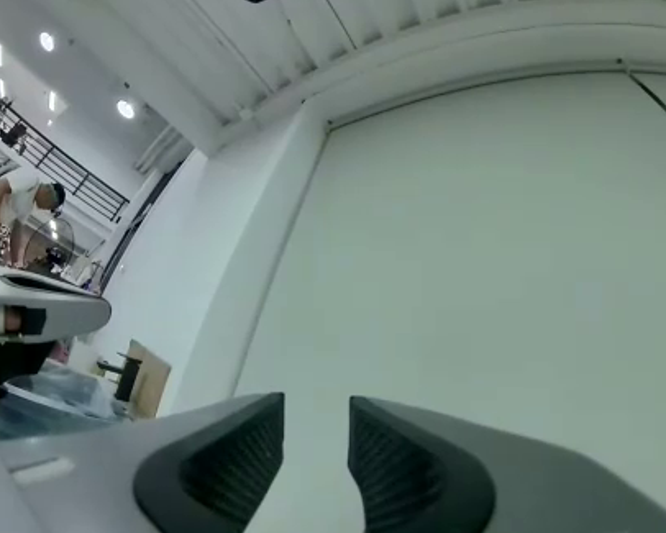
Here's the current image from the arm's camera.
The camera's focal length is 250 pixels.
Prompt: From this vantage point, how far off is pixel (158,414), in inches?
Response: 25.3 inches.

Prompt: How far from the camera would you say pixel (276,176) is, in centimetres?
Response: 111.3 centimetres.

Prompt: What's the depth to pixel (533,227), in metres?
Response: 0.588 metres.

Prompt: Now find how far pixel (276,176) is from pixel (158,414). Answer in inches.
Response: 42.7 inches.

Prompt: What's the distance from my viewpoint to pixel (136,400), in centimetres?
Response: 72.7 centimetres.

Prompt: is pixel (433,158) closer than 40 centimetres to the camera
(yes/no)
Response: No.

